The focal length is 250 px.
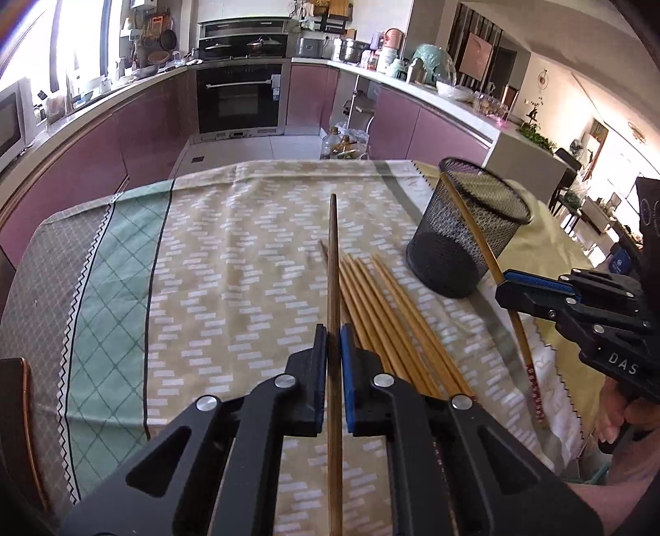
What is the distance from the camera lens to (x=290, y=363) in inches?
3.70

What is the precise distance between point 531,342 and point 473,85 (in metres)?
4.032

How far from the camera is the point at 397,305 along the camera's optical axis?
195mm

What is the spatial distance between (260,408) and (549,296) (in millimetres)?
155

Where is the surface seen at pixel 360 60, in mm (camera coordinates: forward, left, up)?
(1499, -230, 1621)

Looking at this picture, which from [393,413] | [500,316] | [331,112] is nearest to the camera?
[393,413]

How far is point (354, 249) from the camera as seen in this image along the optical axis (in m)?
0.232

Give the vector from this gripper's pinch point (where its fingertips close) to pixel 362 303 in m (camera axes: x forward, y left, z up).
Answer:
(0.060, -0.024, 0.007)

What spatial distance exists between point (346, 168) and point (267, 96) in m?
2.127

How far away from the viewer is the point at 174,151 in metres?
1.477

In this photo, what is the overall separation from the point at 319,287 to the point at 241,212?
0.116 metres

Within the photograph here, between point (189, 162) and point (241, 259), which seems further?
point (189, 162)

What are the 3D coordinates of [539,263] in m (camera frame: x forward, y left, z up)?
(0.271, -0.296, 0.005)

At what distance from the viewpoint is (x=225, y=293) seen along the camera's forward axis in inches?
7.05

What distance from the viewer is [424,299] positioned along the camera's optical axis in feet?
0.668

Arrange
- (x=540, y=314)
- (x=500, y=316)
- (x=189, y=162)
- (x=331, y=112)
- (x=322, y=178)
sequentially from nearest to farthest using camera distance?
(x=540, y=314) → (x=500, y=316) → (x=322, y=178) → (x=189, y=162) → (x=331, y=112)

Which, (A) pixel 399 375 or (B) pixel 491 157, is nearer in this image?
(A) pixel 399 375

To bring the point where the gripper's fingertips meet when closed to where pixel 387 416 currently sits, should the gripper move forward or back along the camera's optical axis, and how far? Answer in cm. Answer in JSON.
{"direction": "back", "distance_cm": 6.4}

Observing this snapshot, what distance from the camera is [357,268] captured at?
0.214 m

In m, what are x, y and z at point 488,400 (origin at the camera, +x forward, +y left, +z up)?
(0.147, -0.121, -0.102)

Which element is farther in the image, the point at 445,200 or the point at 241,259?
the point at 241,259

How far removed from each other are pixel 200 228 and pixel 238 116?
7.422ft

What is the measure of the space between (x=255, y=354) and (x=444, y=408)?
12.3 centimetres

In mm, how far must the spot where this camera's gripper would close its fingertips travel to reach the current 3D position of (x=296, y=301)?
62

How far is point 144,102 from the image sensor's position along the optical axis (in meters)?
0.833

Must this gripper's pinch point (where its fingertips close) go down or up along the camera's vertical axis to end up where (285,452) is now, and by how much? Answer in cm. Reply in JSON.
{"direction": "down", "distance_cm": 7.2}

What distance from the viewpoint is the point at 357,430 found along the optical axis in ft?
0.212
